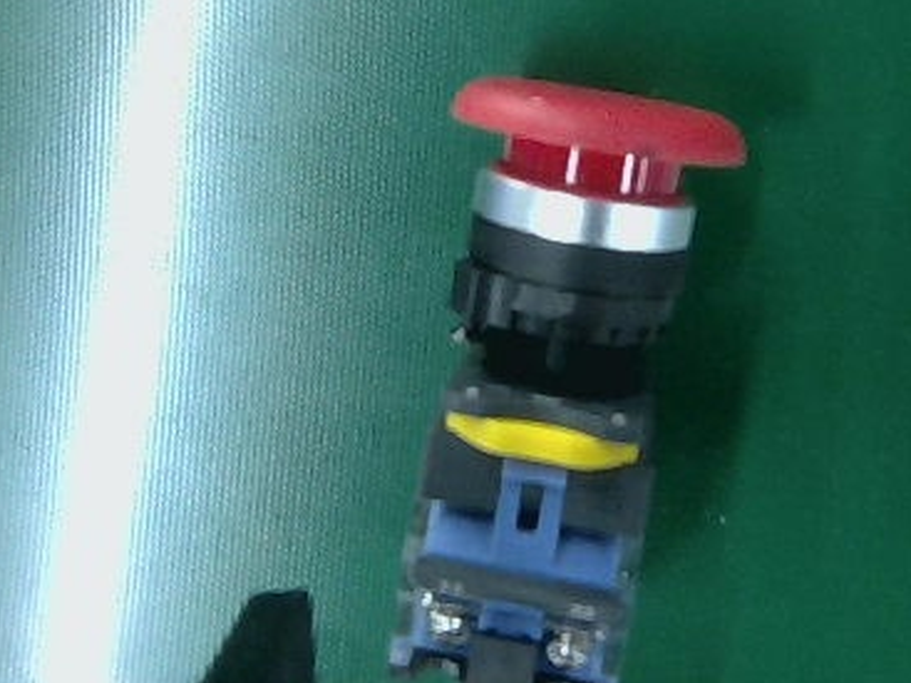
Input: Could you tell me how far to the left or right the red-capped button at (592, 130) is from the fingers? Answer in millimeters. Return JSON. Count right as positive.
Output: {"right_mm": -10}
